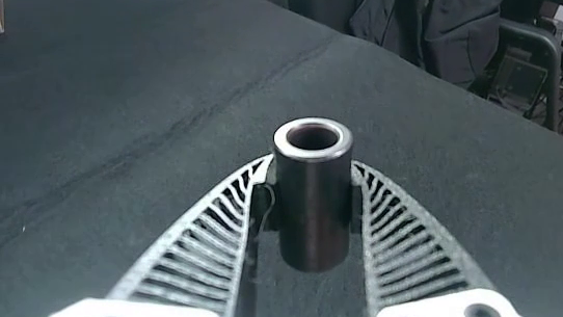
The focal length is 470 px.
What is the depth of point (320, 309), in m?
0.259
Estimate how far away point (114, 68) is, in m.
0.406
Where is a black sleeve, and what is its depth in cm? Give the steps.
Location: (313, 213)
Endpoints: (313, 117), (313, 271)
Span in the image = 271 - 117 = 154 px
Actual span ≈ 4.1 cm
Distance from the camera = focal length · actual span / span in the image = 470 · 4.1 / 154 = 12.5 cm
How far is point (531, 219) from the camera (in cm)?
33.9
